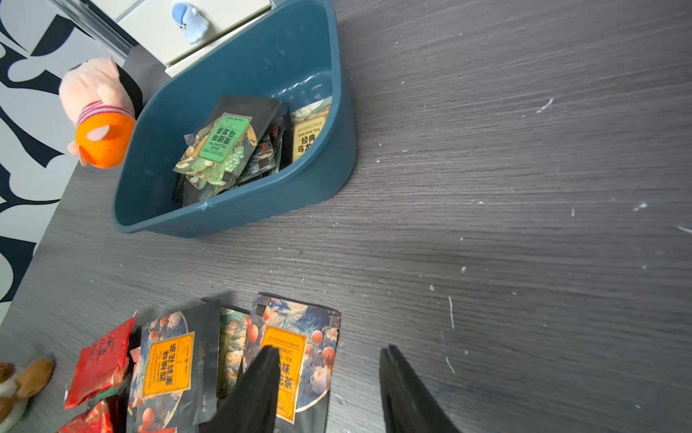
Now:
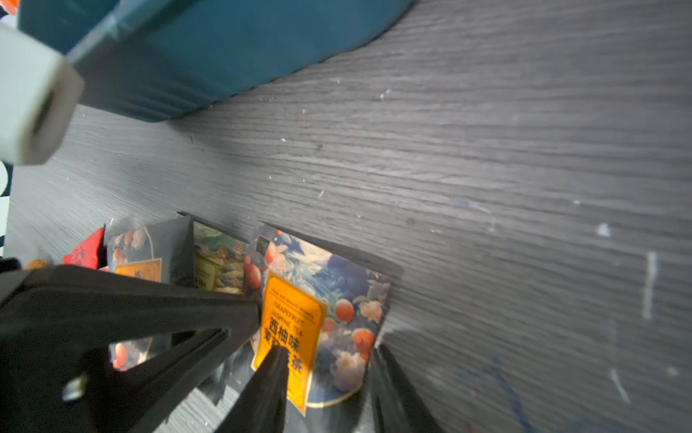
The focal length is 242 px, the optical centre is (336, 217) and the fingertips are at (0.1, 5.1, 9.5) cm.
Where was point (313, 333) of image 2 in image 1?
[299, 356]
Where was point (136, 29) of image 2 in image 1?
[215, 206]
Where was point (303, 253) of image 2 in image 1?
[289, 309]
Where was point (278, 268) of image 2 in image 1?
[273, 321]
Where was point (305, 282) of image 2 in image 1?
[292, 326]
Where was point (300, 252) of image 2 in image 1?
[287, 308]
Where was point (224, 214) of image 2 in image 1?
[237, 298]
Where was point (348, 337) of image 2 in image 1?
[320, 354]
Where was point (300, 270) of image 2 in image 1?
[288, 319]
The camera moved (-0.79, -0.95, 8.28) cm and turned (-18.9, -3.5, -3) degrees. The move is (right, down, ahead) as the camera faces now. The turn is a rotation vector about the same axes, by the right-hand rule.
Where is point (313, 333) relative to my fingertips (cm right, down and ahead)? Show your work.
In image 1: (299, 356)
Lens distortion: small, but non-square pixels can throw off triangulation
Estimated depth ≈ 9.9 cm
Right of the camera ≈ -0.9 cm
Down from the camera ≈ 4.4 cm
From the fingertips = (right, down, depth) − fingertips = (-0.9, 4.4, 9.9) − (0.1, 5.1, 9.5) = (-1.0, -0.7, 0.4) cm
Would the fingertips close on that exact spot? maybe
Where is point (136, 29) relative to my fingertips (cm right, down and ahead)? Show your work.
In image 1: (215, 206)
Lens distortion: small
With the camera's turn undone = (215, 206) rotated by (18.9, 3.5, 3) degrees = (228, 117)
Shift in x = 228 − 136 = 92 px
Pixels from centre = 228 − 336 = -108 px
Depth = (focal length × move right − pixels from centre × move ahead) / shift = (242 × (-0.79) − (-108) × 8.28) / 92 = (-191.18 − (-894.24)) / 92 = 703.06 / 92 = 7.6 cm
Right of the camera ≈ -6.3 cm
Down from the camera ≈ -5.6 cm
From the fingertips = (right, down, depth) − fingertips = (-6.3, -5.6, 7.6) − (0.1, 5.1, 9.5) = (-6.4, -10.7, -1.9) cm
Would the fingertips close on that exact spot? no
